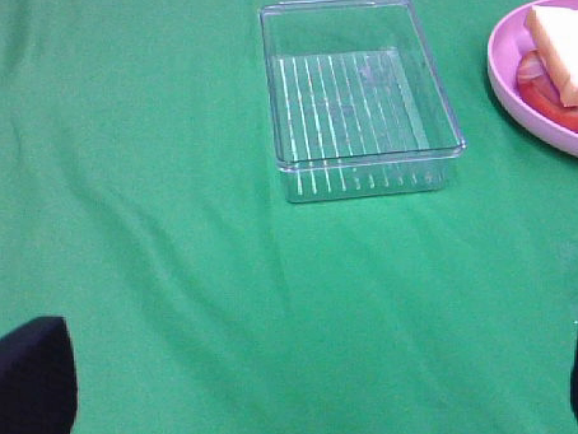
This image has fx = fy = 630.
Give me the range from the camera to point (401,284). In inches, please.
16.5 in
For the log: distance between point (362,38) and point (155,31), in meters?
0.195 m
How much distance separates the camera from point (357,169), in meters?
0.442 m
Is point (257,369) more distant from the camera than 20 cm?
yes
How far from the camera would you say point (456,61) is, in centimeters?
56.2 cm
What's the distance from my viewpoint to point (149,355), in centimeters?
39.3 cm
